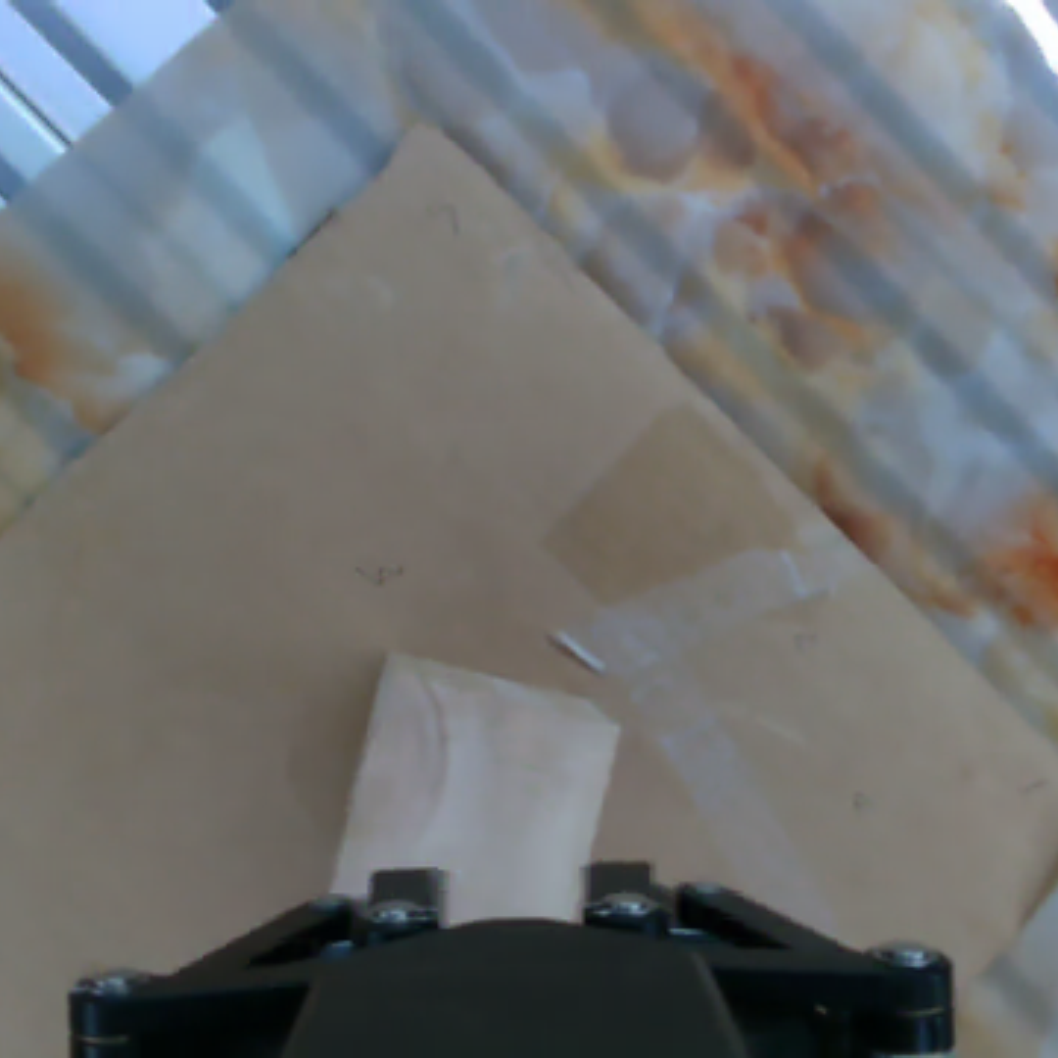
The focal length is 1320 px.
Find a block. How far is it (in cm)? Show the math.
Pixel: (483, 771)
Edges: (357, 771), (597, 831)
Apparent span = √((597 - 357)² + (831 - 771)²) = 247 px
True span ≈ 6.0 cm
Depth = focal length · true span / apparent span = 1320 · 6.0 / 247 = 32.1 cm
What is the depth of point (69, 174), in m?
0.378
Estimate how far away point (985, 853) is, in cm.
40.2
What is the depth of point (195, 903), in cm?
37.6
